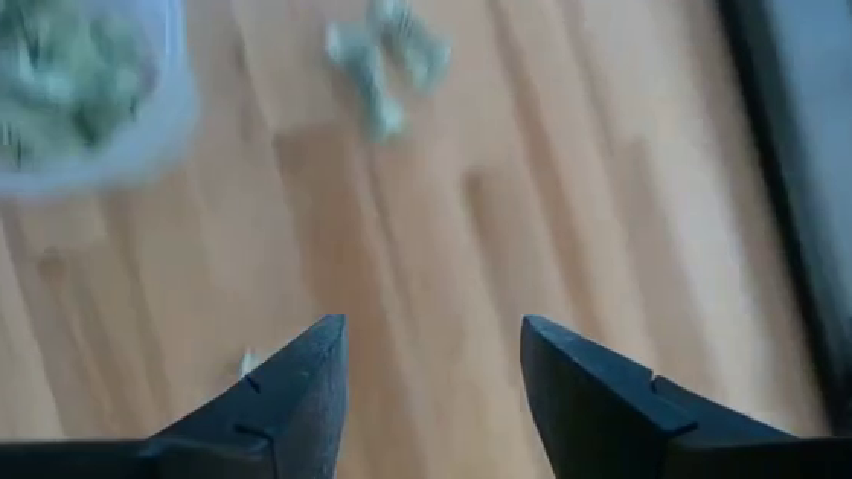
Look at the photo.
What is the current distance between the fingertips and the cup at <43, 80>?
[1] 11.5 cm
[2] 24.2 cm
2
